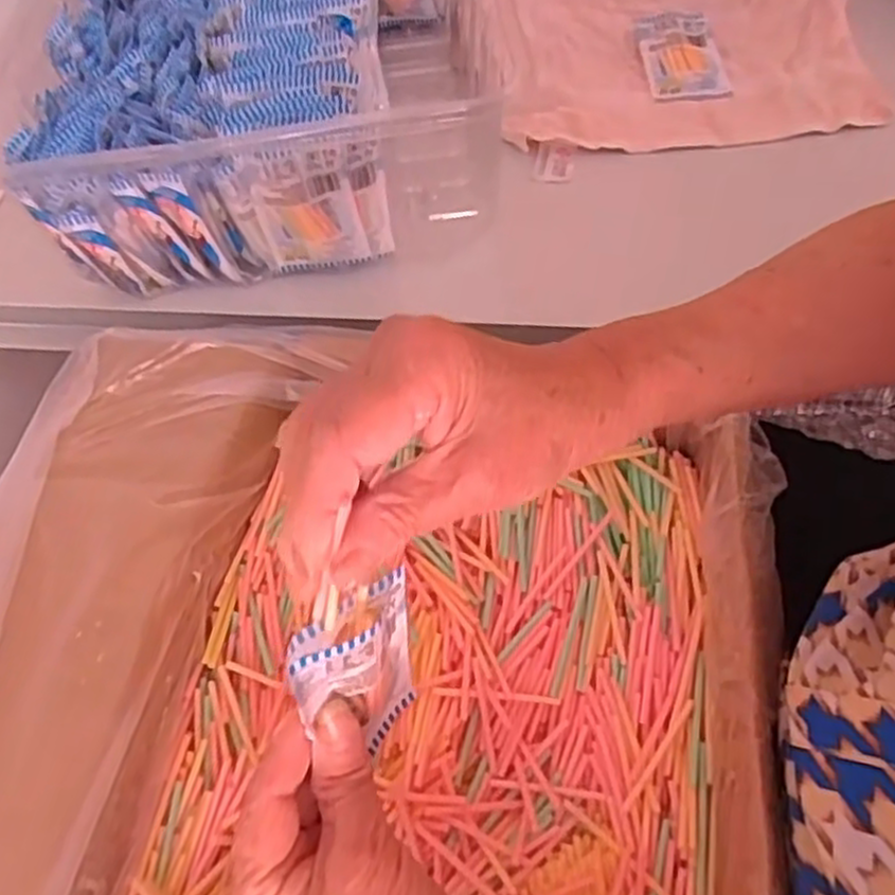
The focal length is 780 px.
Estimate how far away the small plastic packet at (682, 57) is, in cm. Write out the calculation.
Endpoints: (636, 21), (729, 93)
Actual span ~ 10.0 cm
Apparent span = sqrt((729 - 636)**2 + (93 - 21)**2) = 118 px
Depth = focal length * actual span / apparent span = 780 * 10.0 / 118 = 66.1 cm
